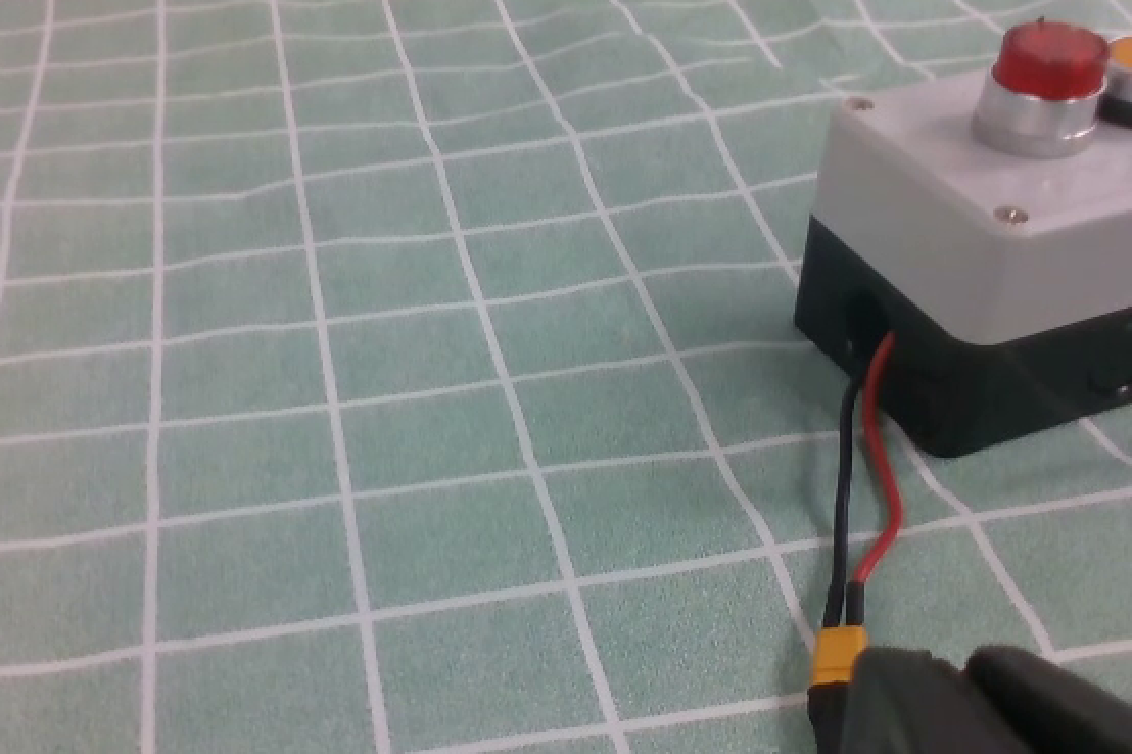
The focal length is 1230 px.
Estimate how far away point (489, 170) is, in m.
0.43
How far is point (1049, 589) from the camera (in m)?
0.28
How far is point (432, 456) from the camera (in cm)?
32.2
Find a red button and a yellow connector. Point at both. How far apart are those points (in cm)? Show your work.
Red button: pixel (1053, 60), depth ≈ 28.2 cm
Yellow connector: pixel (838, 646), depth ≈ 26.4 cm
Offset across the image ≈ 14.1 cm
Depth offset = 28.2 - 26.4 = 1.8 cm
Straight-line distance = √(offset across the image² + depth offset²) = √(14.1² + 1.8²) = 14.2 cm
